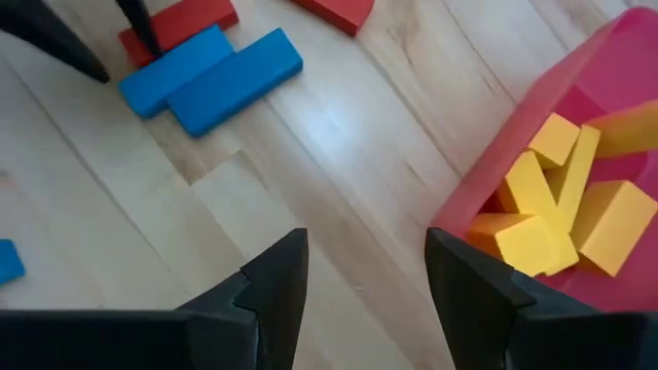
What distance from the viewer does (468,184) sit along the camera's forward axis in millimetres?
223

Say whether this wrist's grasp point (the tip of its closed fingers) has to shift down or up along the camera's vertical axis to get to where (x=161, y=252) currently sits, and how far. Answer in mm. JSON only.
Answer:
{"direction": "down", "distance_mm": 26}

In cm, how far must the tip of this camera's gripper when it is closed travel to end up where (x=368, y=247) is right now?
12.9

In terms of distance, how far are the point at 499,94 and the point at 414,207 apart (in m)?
0.11

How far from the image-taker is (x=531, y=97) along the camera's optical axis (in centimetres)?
23.7

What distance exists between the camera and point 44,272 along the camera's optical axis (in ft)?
0.71

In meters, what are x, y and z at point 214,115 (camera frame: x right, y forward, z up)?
(-0.079, 0.219, 0.046)

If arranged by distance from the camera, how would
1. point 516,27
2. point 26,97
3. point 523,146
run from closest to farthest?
1. point 523,146
2. point 26,97
3. point 516,27

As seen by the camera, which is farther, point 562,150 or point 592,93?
point 592,93

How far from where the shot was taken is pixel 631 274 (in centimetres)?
21.8

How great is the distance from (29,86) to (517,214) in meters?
0.33

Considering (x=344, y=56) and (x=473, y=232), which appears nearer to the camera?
(x=473, y=232)

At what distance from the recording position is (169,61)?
218mm

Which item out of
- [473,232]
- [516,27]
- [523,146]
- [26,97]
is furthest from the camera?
[516,27]

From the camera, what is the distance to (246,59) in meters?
0.22

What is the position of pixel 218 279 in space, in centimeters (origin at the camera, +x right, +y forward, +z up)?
(-7.8, 22.5, -6.3)

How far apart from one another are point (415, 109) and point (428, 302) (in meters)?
0.14

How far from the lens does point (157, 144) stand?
0.23 meters

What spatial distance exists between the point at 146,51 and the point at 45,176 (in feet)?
0.35

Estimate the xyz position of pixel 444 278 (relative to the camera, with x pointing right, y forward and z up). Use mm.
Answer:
(29, 89, -24)

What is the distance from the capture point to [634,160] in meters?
0.26

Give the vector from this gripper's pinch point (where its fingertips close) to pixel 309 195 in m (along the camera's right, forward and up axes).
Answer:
(-0.028, 0.125, 0.012)

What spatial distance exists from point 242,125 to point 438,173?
0.14 m

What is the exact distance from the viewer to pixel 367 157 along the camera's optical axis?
240 mm

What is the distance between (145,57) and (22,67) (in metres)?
0.09

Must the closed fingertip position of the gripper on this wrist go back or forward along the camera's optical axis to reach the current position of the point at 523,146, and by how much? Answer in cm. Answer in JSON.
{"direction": "forward", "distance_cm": 7.0}
